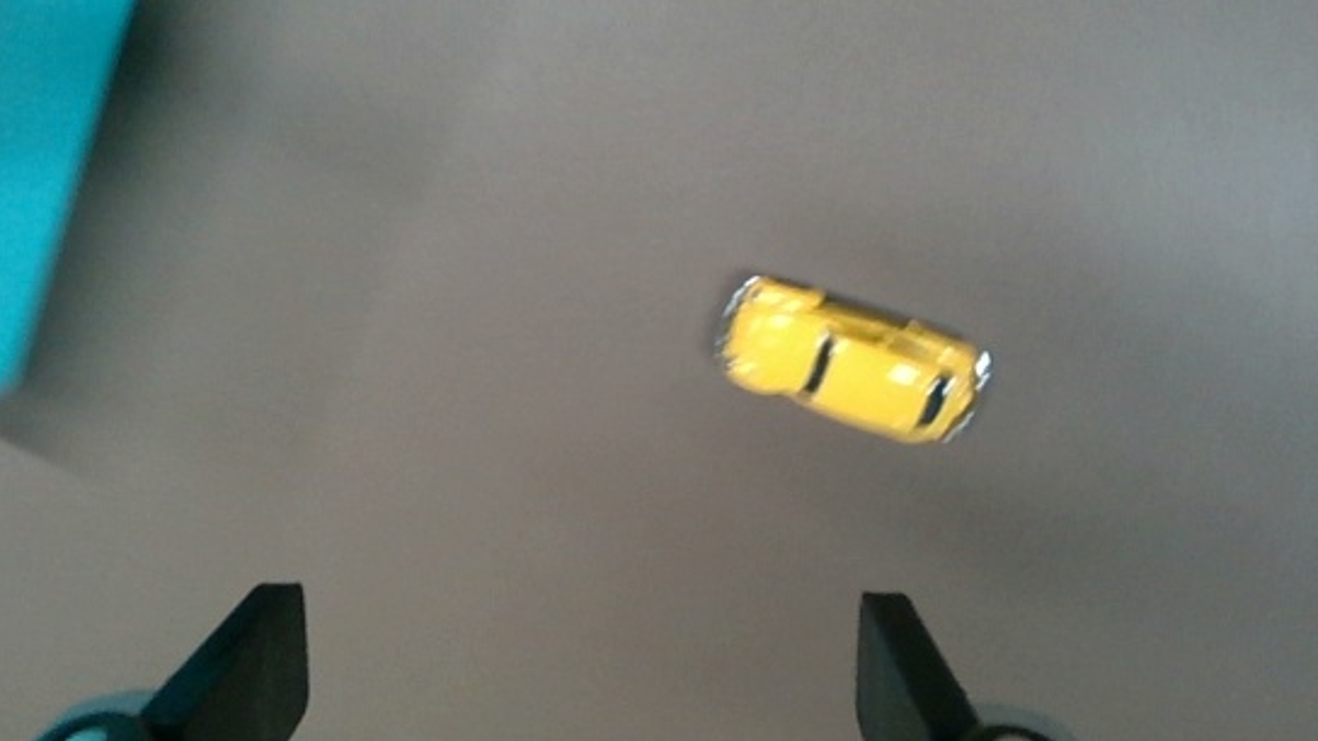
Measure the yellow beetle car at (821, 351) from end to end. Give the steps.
Actual size ≈ 11.7 cm
Endpoints: (724, 320), (977, 403)
Size in the image = √((977 − 724)² + (403 − 320)²) = 266 px
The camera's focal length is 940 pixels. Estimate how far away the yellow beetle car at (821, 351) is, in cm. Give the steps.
Depth = focal length × actual size / size in the image = 940 × 11.7 / 266 = 41.3 cm
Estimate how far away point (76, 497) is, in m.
0.492
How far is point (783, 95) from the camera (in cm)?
39.6
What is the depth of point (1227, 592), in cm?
42.6
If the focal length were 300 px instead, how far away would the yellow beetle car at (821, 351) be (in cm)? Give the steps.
Depth = focal length × actual size / size in the image = 300 × 11.7 / 266 = 13.2 cm
